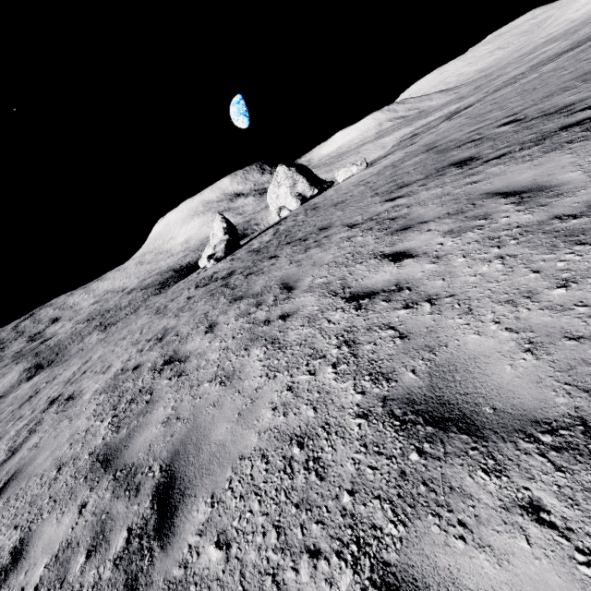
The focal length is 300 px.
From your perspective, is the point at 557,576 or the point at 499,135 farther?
the point at 499,135

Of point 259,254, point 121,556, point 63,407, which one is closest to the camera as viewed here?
point 121,556

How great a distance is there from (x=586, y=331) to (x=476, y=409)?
0.94m

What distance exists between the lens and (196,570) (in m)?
2.01

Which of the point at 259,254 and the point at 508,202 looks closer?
the point at 508,202

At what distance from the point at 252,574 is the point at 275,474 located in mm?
620

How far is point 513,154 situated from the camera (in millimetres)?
6020

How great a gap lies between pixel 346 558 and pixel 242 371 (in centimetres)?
265

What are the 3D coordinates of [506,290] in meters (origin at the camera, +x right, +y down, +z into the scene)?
(1.96, -0.05, 2.75)

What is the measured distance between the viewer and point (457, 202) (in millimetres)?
5238

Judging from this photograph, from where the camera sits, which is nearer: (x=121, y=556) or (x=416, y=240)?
(x=121, y=556)

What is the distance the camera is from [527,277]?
108 inches

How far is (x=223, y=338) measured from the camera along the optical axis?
5512 millimetres

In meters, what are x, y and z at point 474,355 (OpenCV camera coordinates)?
(1.40, 0.48, 2.32)

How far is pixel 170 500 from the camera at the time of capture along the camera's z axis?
8.79 ft

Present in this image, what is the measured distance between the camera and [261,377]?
3670 millimetres

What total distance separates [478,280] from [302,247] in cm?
612

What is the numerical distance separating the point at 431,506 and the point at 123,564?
7.98ft

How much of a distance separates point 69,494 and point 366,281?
4693 mm

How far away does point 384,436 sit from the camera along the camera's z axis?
2.14m

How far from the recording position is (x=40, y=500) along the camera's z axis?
3795 millimetres

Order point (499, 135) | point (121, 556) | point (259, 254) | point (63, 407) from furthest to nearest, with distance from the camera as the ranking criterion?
point (259, 254) → point (499, 135) → point (63, 407) → point (121, 556)

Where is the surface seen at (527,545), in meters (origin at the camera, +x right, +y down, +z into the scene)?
(1.04, 1.12, 1.33)
